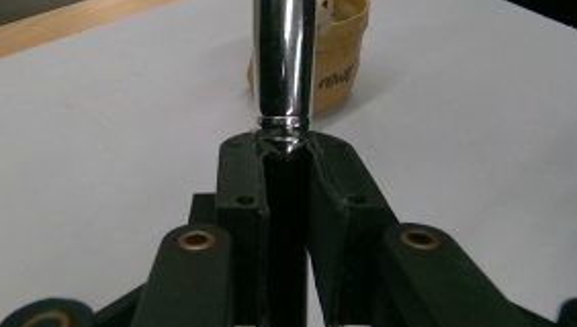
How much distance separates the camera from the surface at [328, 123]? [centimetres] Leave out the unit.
34
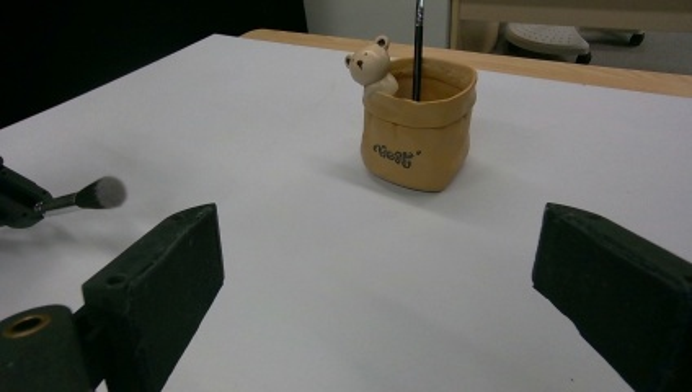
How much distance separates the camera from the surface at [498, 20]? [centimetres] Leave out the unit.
133
